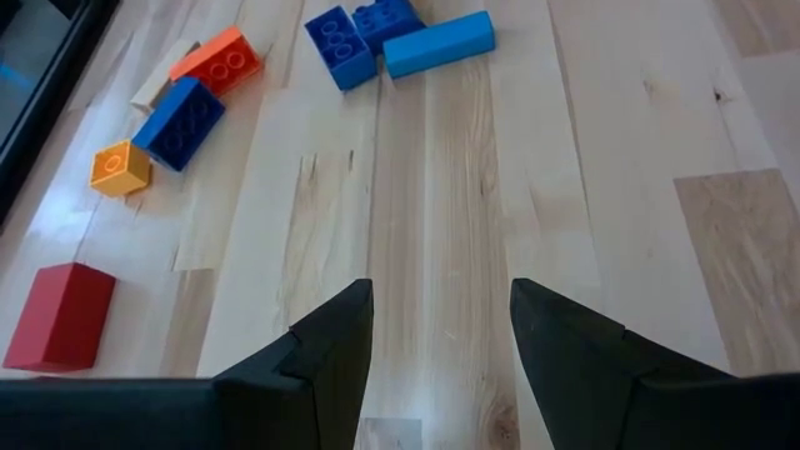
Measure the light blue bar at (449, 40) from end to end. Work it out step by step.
True size ≈ 7.4 cm
Opposite edges: (386, 60), (492, 28)
Size in the image = √((492 − 386)² + (60 − 28)²) = 111 px
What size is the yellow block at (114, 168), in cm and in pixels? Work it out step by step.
True size ≈ 4.0 cm
Opposite edges: (93, 168), (149, 168)
Size in the image = 149 − 93 = 56 px
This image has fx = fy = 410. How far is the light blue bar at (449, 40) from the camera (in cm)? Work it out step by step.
Depth = focal length × true size ÷ size in the image = 410 × 7.4 ÷ 111 = 27.3 cm
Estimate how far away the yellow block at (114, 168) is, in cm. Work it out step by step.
Depth = focal length × true size ÷ size in the image = 410 × 4.0 ÷ 56 = 29.3 cm
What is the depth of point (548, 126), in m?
0.24
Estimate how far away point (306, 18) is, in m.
0.35
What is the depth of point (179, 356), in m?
0.23
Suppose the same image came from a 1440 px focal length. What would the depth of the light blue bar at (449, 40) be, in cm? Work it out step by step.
Depth = focal length × true size ÷ size in the image = 1440 × 7.4 ÷ 111 = 96.0 cm
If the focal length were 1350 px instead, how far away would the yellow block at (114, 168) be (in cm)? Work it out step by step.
Depth = focal length × true size ÷ size in the image = 1350 × 4.0 ÷ 56 = 96.4 cm
